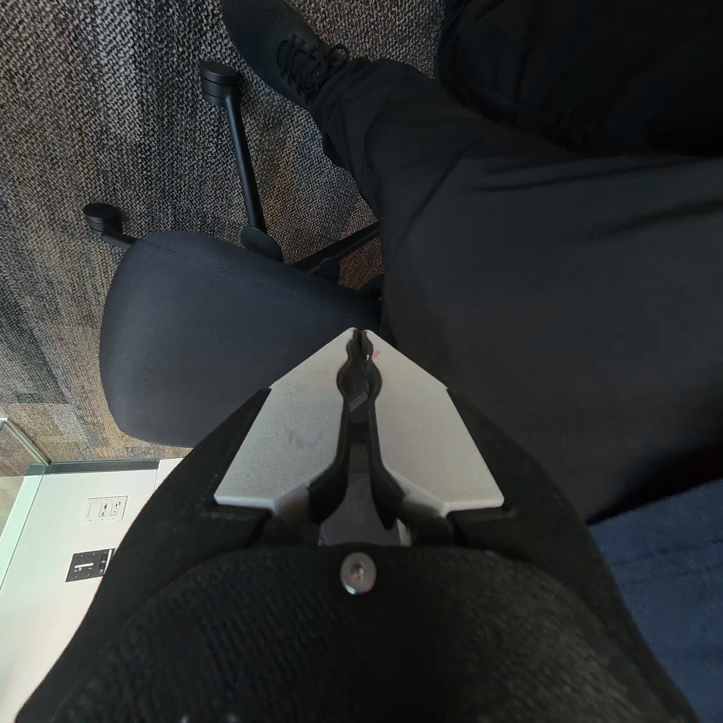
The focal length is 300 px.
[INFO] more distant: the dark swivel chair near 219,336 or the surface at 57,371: The surface at 57,371.
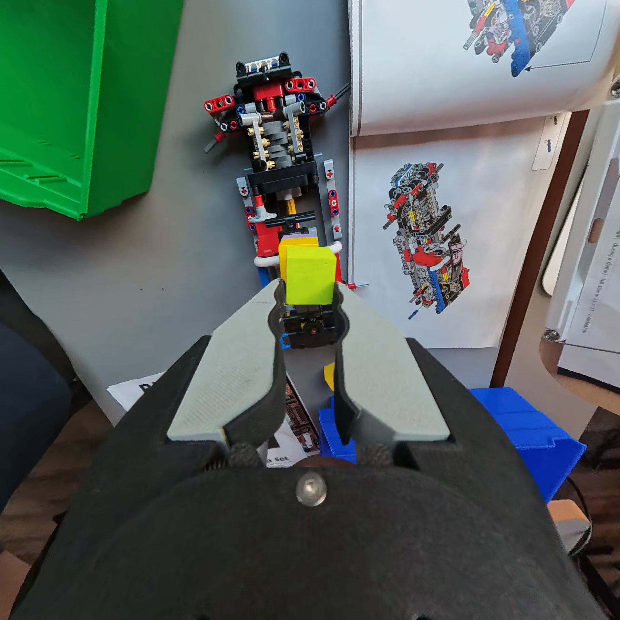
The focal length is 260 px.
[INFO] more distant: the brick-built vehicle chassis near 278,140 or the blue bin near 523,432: The blue bin.
